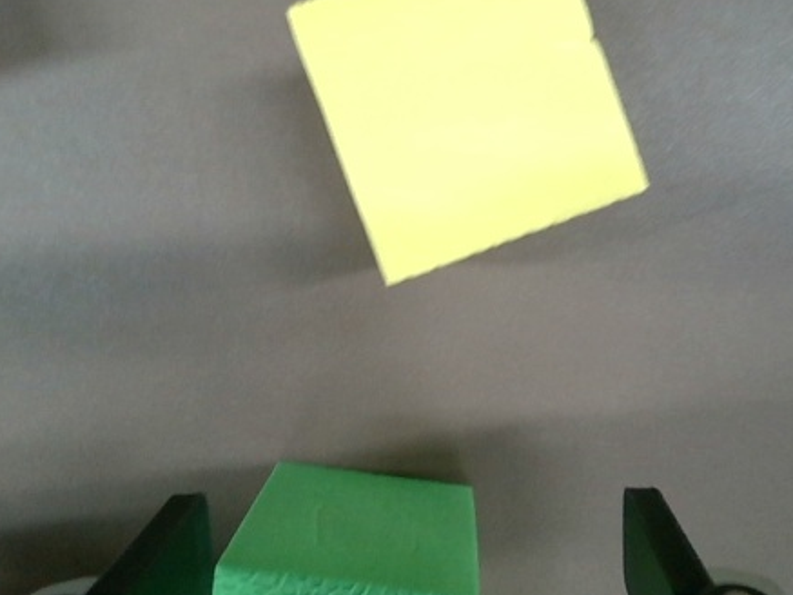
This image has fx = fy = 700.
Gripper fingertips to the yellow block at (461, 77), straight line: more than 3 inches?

Yes

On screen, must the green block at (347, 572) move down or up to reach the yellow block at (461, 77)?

Up

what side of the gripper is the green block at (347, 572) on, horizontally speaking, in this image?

Left

